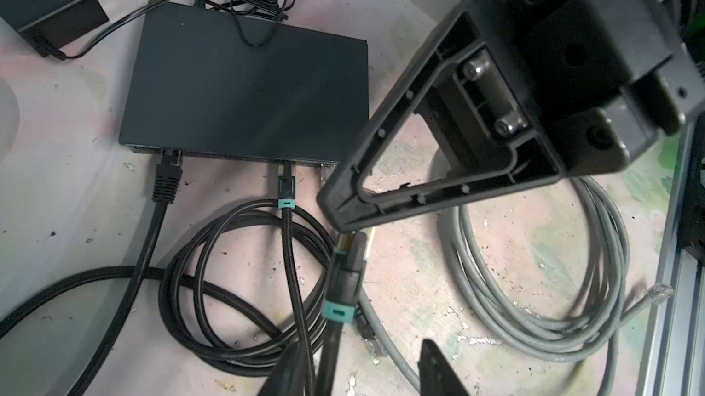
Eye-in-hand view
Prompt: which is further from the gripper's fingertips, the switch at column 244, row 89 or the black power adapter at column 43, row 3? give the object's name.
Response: The black power adapter.

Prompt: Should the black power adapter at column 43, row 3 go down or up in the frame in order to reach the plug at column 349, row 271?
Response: Down.

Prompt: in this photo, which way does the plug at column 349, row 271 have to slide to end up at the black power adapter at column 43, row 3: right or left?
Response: Left.

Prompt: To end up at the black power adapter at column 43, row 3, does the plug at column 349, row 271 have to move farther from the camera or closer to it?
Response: Farther.

